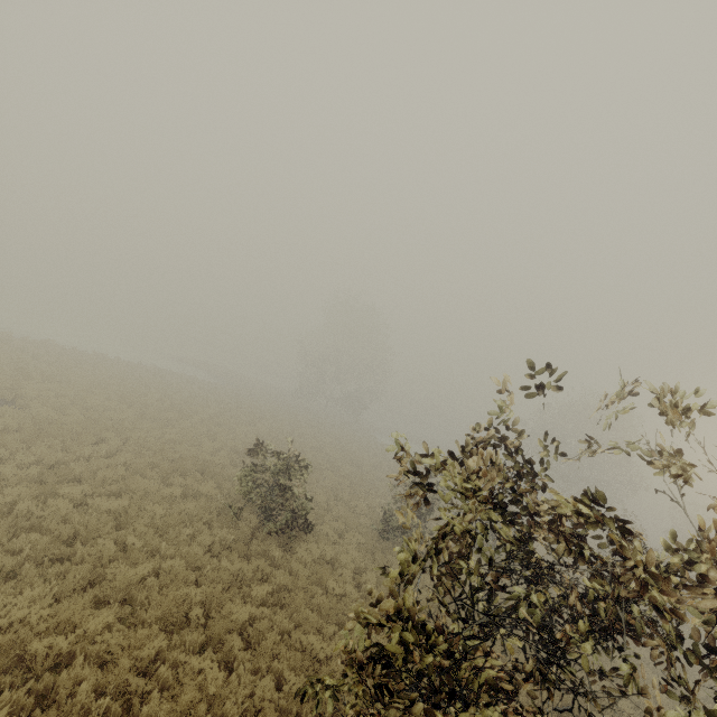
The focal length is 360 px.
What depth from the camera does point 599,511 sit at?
4.02 metres

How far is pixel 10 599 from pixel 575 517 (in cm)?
879

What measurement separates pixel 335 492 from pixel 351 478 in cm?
465

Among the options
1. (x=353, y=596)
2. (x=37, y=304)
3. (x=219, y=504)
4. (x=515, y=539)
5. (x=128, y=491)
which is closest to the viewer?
(x=515, y=539)

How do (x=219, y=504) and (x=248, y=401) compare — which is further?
(x=248, y=401)

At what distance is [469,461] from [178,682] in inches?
281

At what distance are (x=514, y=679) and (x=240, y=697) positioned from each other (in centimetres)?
498

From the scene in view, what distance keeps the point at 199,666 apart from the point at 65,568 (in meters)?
3.88

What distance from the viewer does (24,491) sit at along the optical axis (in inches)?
350

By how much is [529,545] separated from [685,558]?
1520mm

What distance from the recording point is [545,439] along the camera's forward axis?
4691 mm

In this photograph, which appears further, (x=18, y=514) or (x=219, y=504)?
(x=219, y=504)

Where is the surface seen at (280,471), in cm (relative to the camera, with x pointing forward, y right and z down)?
(1240, -269, 389)

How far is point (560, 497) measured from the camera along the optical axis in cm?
329

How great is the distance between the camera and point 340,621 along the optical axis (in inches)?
370

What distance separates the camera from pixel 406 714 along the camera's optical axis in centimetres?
354

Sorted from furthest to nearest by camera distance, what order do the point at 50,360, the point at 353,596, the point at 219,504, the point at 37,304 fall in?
the point at 37,304, the point at 50,360, the point at 219,504, the point at 353,596

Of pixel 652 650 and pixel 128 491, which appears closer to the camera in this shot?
pixel 652 650

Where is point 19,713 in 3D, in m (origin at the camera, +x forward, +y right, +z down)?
(4.99, -4.72, 4.93)

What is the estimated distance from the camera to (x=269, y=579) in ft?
31.9
